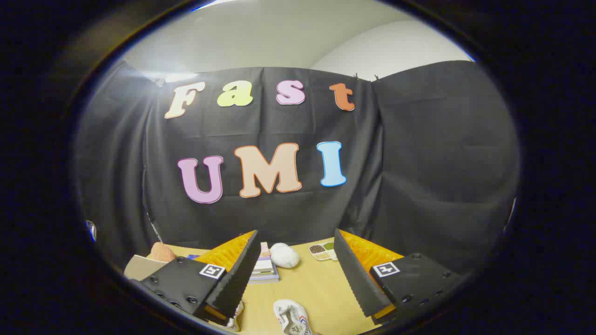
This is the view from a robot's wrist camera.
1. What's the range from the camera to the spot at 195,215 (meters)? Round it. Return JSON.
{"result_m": 0.75}
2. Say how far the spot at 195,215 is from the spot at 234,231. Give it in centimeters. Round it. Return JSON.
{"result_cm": 28}
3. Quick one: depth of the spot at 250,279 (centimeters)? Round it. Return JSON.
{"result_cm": 42}
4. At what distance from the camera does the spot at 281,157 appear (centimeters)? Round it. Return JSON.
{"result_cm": 87}
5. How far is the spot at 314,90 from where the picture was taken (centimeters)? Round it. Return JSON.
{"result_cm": 91}
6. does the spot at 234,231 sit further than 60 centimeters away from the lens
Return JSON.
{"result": true}
